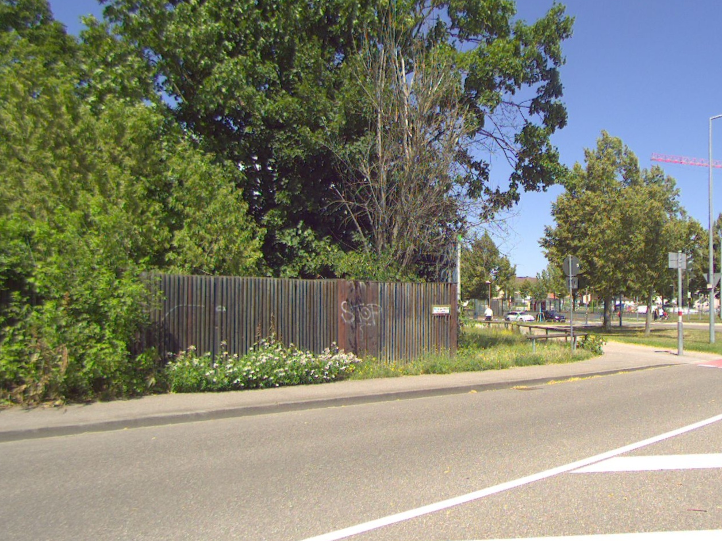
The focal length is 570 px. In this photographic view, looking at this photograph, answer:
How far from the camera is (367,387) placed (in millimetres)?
10111

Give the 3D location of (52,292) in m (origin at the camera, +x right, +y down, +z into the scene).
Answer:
(-4.84, 0.35, 9.54)

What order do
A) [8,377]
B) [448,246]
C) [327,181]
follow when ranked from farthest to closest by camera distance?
[327,181] → [448,246] → [8,377]

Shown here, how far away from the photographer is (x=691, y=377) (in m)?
11.4

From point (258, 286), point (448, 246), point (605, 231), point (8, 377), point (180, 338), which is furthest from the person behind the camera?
point (605, 231)

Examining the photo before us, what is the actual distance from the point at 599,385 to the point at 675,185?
72.3ft

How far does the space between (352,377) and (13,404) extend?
557cm

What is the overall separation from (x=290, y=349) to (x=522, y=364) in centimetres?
577

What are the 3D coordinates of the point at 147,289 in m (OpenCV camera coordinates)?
(-3.65, 0.32, 10.24)

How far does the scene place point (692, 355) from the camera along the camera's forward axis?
54.9 feet

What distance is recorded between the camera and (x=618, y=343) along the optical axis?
21412mm

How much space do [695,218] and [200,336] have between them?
25.0 metres

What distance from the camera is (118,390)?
9.71m

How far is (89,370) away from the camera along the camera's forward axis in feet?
29.7

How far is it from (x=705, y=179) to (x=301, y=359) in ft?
69.3

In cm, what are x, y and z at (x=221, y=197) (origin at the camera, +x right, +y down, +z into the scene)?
(-270, -136, 1155)

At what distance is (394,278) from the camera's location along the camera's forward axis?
13318mm

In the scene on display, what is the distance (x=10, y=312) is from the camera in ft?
31.0

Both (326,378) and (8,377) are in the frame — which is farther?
(326,378)

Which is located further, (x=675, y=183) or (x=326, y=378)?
(x=675, y=183)

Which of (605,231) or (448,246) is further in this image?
(605,231)

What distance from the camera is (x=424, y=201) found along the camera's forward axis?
14473 mm

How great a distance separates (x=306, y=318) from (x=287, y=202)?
426cm
